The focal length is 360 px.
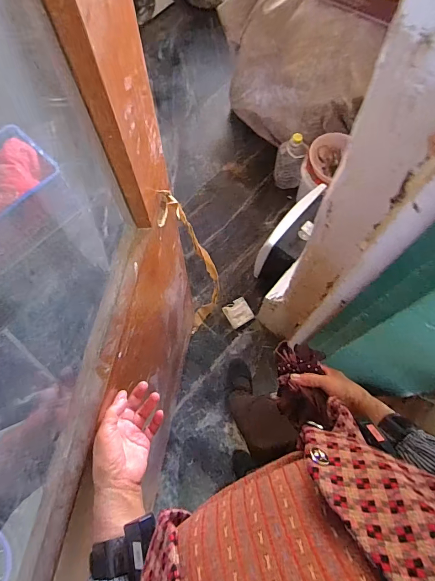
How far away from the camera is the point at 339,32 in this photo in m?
1.232

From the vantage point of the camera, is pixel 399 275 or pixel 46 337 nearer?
pixel 399 275

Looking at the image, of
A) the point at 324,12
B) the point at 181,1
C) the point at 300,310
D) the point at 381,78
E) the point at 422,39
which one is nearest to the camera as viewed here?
the point at 422,39

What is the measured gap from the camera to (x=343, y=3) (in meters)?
1.204

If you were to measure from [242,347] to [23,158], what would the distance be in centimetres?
112.8

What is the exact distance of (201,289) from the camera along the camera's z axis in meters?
1.497

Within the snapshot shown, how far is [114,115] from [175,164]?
4.509 ft

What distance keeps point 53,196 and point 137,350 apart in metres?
1.047

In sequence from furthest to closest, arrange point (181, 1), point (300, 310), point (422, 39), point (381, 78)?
point (181, 1), point (300, 310), point (381, 78), point (422, 39)

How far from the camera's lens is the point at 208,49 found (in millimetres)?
1924

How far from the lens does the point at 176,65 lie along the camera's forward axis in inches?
74.97

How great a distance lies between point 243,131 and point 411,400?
138.3 centimetres

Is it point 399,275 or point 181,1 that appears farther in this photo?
point 181,1

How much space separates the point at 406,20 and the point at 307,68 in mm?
1197

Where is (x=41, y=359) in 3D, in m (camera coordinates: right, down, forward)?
(-0.718, 0.280, 1.451)

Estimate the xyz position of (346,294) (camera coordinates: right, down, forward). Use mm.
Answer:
(251, 8, 696)

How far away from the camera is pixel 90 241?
4.969 feet

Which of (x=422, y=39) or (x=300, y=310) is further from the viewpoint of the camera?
(x=300, y=310)

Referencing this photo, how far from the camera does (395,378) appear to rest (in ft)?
2.910

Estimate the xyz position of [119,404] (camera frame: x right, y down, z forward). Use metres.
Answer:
(-0.133, 0.154, 0.482)

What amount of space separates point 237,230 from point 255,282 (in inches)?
10.30

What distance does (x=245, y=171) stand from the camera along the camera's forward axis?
159.3cm

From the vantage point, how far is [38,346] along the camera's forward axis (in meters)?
1.443
